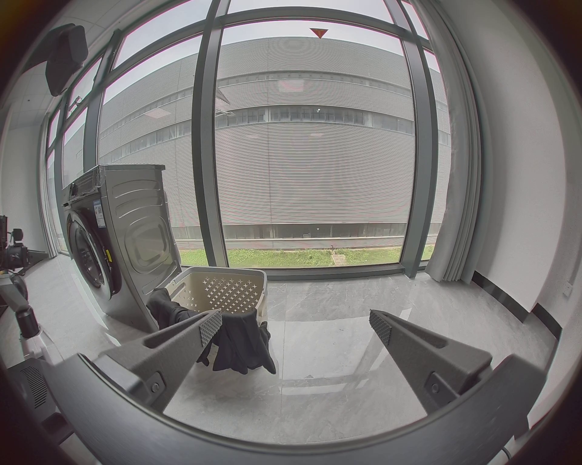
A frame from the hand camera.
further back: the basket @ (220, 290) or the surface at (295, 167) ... surface at (295, 167)
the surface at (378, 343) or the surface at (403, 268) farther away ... surface at (403, 268)
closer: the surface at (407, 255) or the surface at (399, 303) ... surface at (399, 303)
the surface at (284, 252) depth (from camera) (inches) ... 44.5
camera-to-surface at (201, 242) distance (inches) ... 43.0
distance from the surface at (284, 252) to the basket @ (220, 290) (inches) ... 22.2
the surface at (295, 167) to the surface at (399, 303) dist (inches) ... 42.4
